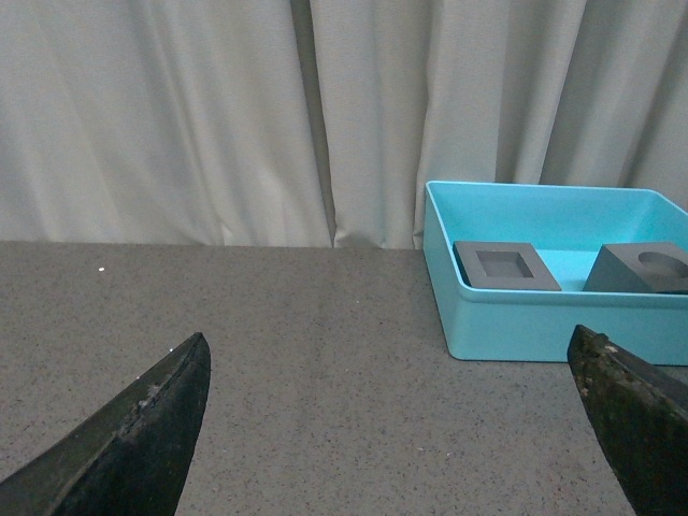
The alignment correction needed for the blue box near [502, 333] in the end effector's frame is 14.7 cm to the right and 20.3 cm down.
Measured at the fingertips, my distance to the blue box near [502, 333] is 35.6 cm.
